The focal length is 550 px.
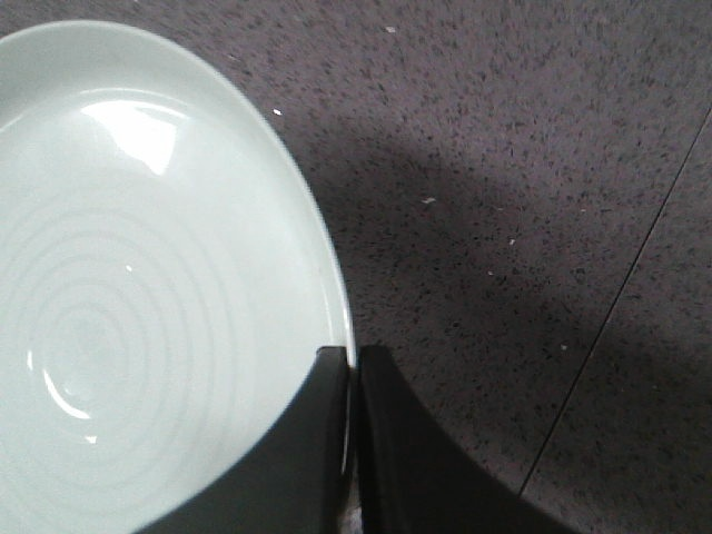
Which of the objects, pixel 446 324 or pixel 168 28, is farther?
pixel 168 28

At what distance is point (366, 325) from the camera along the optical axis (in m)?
0.28

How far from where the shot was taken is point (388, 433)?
81 millimetres

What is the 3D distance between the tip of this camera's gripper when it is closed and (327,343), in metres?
0.02

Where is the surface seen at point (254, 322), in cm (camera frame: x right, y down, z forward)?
(-2.9, 2.1, 15.0)

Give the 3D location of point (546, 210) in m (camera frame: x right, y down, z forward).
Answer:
(0.096, -0.018, 0.278)

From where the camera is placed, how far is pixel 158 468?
151mm

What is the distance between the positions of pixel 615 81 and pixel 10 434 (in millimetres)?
304

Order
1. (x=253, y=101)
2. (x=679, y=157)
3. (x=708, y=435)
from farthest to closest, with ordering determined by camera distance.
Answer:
(x=253, y=101) > (x=679, y=157) > (x=708, y=435)

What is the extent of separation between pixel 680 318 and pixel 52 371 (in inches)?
10.14

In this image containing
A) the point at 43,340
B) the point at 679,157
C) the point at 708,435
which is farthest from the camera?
the point at 679,157

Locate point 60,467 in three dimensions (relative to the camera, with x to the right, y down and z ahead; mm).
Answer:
(-84, 62, 153)

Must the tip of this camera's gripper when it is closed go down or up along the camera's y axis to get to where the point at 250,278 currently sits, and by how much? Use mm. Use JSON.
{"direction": "up", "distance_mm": 21}

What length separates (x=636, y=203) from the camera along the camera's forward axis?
0.27 m

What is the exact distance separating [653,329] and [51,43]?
266 millimetres

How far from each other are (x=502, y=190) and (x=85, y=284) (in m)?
0.20

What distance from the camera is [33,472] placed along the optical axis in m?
0.15

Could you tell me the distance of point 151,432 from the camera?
5.99 inches

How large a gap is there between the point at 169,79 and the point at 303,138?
148 mm

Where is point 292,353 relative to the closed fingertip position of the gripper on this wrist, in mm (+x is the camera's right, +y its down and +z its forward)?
(-18, -1, 26)

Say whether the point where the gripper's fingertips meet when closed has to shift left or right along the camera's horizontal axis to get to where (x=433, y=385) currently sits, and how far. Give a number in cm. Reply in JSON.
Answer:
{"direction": "right", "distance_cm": 3.6}

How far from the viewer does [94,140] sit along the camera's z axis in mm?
169

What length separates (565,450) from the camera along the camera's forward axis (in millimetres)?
248

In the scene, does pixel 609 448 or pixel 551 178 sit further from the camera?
pixel 551 178

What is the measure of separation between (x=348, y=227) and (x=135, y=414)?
159 mm

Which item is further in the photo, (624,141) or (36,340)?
(624,141)

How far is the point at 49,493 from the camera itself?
0.502ft
